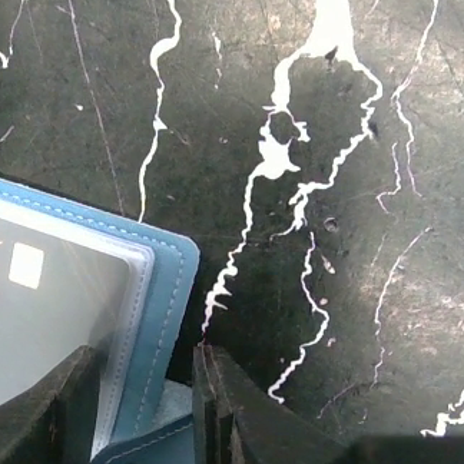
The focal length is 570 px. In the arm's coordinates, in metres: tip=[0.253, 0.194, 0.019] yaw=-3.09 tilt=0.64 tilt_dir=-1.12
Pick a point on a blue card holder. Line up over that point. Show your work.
Blue card holder: pixel (148, 436)
Going straight down, the gripper lands at: (145, 355)
Offset right in the image ≈ 0.004 m
Offset up in the image ≈ -0.017 m
Image right, in the arm's axes = (cos(yaw), sin(yaw)) = (cos(-3.09), sin(-3.09)) = (-0.999, -0.052)
Image up, in the arm's axes = (-sin(yaw), cos(yaw)) = (0.052, -0.999)
Move = offset right × image right + offset up × image up = 0.004 × (-0.999, -0.052) + (-0.017) × (0.052, -0.999) = (-0.005, 0.017) m
Target = tip + move = (0.253, 0.194) + (-0.005, 0.017) = (0.248, 0.211) m
Length of the move = √((-0.005)² + 0.017²) = 0.018 m
Already lined up (within 0.02 m)? 0.018 < 0.02, so yes
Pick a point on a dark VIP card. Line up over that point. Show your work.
Dark VIP card: pixel (29, 294)
Going straight down, the gripper lands at: (145, 355)
Offset right in the image ≈ -0.032 m
Offset up in the image ≈ 0.014 m
Image right, in the arm's axes = (cos(yaw), sin(yaw)) = (cos(-3.09), sin(-3.09)) = (-0.999, -0.052)
Image up, in the arm's axes = (-sin(yaw), cos(yaw)) = (0.052, -0.999)
Move = offset right × image right + offset up × image up = -0.032 × (-0.999, -0.052) + 0.014 × (0.052, -0.999) = (0.033, -0.012) m
Target = tip + move = (0.253, 0.194) + (0.033, -0.012) = (0.286, 0.182) m
Length of the move = √(0.033² + (-0.012)²) = 0.035 m
Already lined up (within 0.02 m)? 0.035 ≥ 0.02, so no
